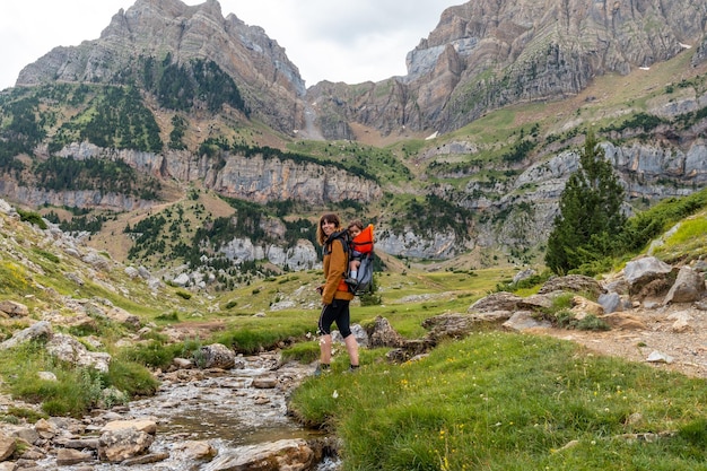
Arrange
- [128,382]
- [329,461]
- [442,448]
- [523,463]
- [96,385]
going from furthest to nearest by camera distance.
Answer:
[128,382], [96,385], [329,461], [442,448], [523,463]

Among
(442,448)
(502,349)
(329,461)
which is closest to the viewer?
(442,448)

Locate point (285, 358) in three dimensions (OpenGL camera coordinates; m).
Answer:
(-4.26, -7.67, -27.53)

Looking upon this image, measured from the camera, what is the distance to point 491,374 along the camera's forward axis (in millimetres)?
9930

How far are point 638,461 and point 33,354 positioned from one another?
18168 mm

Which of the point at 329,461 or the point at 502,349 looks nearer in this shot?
the point at 329,461

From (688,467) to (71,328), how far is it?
24.4m

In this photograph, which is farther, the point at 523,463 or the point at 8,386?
the point at 8,386

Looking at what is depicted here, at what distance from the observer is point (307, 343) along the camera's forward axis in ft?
98.4

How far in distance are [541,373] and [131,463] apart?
9367 millimetres

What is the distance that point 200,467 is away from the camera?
388 inches

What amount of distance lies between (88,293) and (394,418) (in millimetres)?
35997

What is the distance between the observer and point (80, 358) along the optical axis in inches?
671

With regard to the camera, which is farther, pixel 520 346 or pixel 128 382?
pixel 128 382

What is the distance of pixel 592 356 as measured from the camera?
9.73 m

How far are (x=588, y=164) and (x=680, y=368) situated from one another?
43.6 m

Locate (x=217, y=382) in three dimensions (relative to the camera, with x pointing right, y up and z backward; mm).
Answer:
(-6602, -7122, -21438)

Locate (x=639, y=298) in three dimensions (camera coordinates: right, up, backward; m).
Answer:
(10.63, -2.35, -16.41)

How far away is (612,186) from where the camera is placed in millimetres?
44000

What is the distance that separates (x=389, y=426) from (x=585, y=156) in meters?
48.0

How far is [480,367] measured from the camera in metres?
11.1

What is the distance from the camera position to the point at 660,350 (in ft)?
34.3

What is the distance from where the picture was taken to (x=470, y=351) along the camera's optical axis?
12.9 metres
